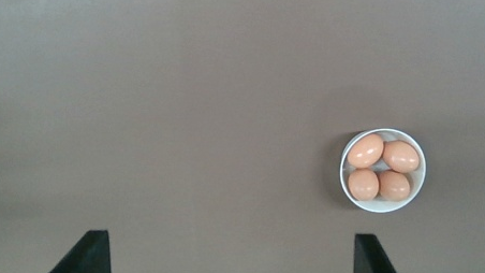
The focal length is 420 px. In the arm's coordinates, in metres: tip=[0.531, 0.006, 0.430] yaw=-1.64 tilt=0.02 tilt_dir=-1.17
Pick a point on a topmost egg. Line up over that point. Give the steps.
Topmost egg: at (364, 154)
Spot straight below the gripper: (246, 100)
Error right in the image ≈ 0.160 m
Error up in the image ≈ -0.073 m
Image right, in the arm's axes = (cos(yaw), sin(yaw)) = (cos(-1.64), sin(-1.64)) = (-0.069, -0.998)
Image up, in the arm's axes = (-sin(yaw), cos(yaw)) = (0.998, -0.069)
Move = error right × image right + error up × image up = 0.160 × (-0.069, -0.998) + (-0.073) × (0.998, -0.069) = (-0.084, -0.155) m
Target = tip + move = (0.531, 0.006) + (-0.084, -0.155) = (0.447, -0.149) m
Distance to move = √((-0.084)² + (-0.155)²) = 0.176 m
Lined up before moving (within 0.02 m)? 0.176 ≥ 0.02, so no
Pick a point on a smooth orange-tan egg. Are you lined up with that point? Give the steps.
Smooth orange-tan egg: at (364, 185)
Spot straight below the gripper: (246, 100)
Error right in the image ≈ 0.160 m
Error up in the image ≈ -0.117 m
Image right, in the arm's axes = (cos(yaw), sin(yaw)) = (cos(-1.64), sin(-1.64)) = (-0.069, -0.998)
Image up, in the arm's axes = (-sin(yaw), cos(yaw)) = (0.998, -0.069)
Move = error right × image right + error up × image up = 0.160 × (-0.069, -0.998) + (-0.117) × (0.998, -0.069) = (-0.128, -0.152) m
Target = tip + move = (0.531, 0.006) + (-0.128, -0.152) = (0.403, -0.146) m
Distance to move = √((-0.128)² + (-0.152)²) = 0.199 m
Lined up (within 0.02 m)? 0.199 ≥ 0.02, so no
